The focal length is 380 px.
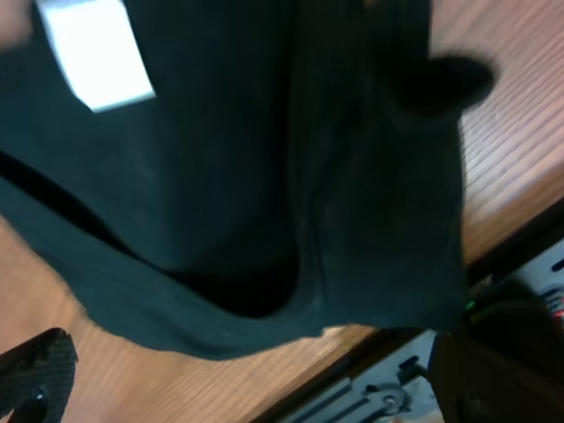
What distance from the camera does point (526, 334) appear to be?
22.6 centimetres

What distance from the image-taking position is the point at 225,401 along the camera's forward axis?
0.33m

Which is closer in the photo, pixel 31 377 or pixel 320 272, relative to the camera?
pixel 31 377

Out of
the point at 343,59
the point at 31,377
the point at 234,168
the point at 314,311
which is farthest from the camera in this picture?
the point at 314,311

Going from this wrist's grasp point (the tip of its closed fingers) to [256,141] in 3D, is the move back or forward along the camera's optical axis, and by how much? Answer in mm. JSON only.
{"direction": "forward", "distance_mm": 116}

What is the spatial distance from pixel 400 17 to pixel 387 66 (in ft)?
0.07

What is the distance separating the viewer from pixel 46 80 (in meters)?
0.19

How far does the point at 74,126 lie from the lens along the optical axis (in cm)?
20.2

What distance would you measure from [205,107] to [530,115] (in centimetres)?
17.6

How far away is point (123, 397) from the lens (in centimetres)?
32.5

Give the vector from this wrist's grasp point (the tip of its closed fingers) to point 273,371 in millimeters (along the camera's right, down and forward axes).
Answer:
(0, 96, 217)

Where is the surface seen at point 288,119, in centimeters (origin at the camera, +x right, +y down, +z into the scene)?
(0.3, -4.9, 20.4)

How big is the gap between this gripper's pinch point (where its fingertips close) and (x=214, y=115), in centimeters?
14.1

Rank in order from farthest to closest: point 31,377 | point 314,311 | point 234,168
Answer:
point 314,311 → point 234,168 → point 31,377

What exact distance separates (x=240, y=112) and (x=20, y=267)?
7.73 inches

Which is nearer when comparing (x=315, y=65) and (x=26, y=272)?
(x=315, y=65)

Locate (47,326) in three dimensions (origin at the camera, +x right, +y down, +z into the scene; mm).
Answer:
(-184, 90, 284)

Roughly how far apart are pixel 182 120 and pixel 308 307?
146 millimetres

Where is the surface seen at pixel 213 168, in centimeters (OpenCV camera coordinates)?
(-4.0, -2.5, 21.7)

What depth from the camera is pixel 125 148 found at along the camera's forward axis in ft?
0.68

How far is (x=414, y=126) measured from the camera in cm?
20.9

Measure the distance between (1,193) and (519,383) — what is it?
25.9cm

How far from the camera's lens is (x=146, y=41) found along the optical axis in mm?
184

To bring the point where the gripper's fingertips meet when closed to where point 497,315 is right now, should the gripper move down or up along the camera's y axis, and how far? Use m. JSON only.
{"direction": "down", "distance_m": 0.027}

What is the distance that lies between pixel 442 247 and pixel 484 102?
8.7cm

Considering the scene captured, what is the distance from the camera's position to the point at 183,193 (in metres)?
0.22
